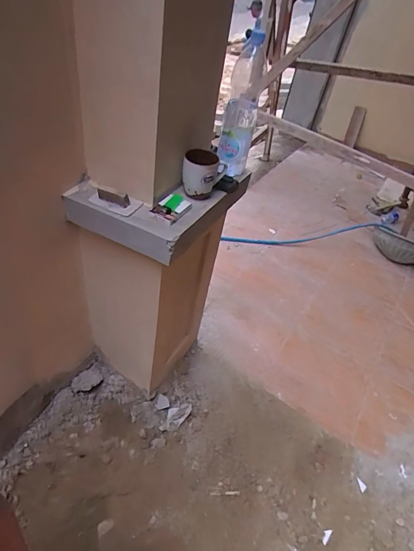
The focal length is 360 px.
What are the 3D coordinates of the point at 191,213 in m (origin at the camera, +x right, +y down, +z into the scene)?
(-0.035, -0.143, 0.838)

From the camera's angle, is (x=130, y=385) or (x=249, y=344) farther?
(x=249, y=344)

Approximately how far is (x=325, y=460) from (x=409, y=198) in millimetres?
1692

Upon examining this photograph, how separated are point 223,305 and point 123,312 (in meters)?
0.695

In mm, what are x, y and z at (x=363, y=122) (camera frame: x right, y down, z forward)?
(1082, -1062, 2515)

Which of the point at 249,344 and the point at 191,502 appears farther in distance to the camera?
the point at 249,344

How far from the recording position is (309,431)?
131.7 cm

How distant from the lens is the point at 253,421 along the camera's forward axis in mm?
1328

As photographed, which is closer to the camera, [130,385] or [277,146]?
[130,385]

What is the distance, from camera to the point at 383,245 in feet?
6.381

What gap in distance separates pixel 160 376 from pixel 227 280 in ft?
2.080

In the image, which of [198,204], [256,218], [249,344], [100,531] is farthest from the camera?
[256,218]

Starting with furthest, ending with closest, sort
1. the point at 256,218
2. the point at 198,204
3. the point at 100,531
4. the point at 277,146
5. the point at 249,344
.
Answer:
1. the point at 277,146
2. the point at 256,218
3. the point at 249,344
4. the point at 100,531
5. the point at 198,204

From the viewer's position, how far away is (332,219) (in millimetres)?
2150

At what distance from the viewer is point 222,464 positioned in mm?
1216

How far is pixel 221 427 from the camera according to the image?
129.8cm

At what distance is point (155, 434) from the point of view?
1.251 meters

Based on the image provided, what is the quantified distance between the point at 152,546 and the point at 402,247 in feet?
5.698

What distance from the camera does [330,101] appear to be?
100.10 inches

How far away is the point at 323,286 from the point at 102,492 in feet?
4.335

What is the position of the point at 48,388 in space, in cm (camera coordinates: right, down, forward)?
(-50.3, 35.9, 115.5)

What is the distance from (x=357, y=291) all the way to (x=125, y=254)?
51.79 inches

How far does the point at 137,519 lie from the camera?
1.059 m
